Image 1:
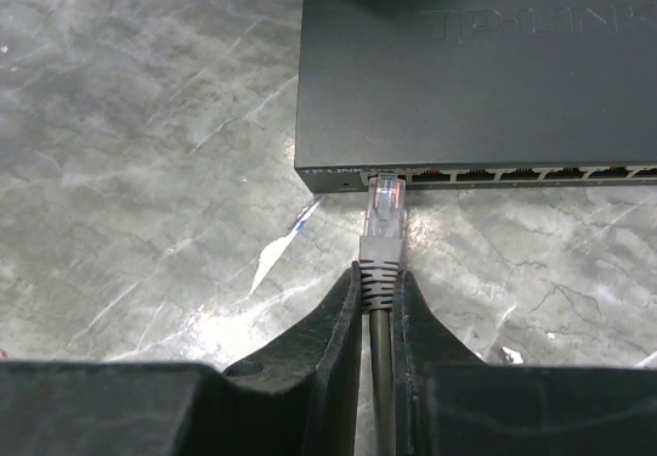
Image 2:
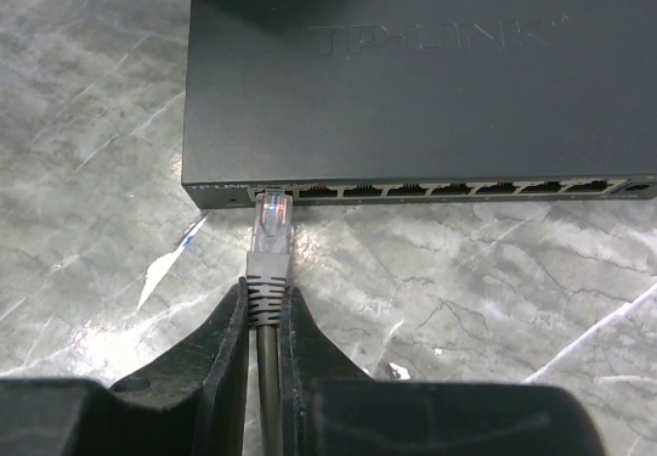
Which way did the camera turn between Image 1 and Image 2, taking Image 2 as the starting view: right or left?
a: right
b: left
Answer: b: left
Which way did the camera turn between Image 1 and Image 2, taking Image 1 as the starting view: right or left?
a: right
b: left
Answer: a: right
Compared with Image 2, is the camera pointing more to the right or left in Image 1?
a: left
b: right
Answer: a: left
